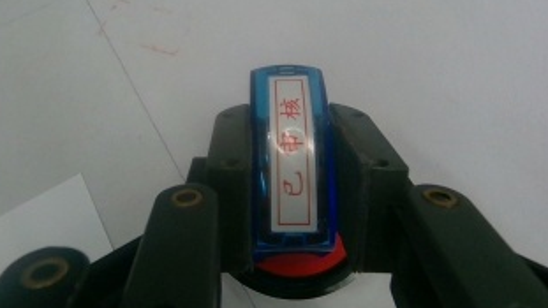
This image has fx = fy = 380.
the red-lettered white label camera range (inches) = 3.6
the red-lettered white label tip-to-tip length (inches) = 1.5
